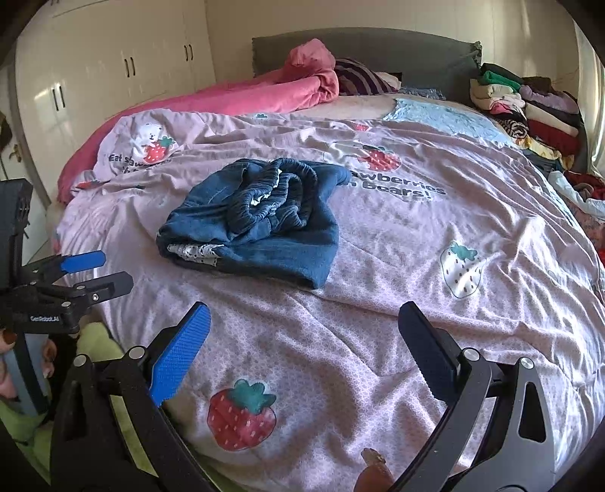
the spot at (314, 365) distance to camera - 0.152 meters.
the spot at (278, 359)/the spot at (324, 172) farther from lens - The spot at (324, 172).
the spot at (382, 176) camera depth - 0.340 meters.
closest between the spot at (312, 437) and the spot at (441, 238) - The spot at (312, 437).
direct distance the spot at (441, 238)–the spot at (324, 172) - 0.156 meters.
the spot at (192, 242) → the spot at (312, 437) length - 0.199 meters.
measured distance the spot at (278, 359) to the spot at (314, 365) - 0.028 meters.
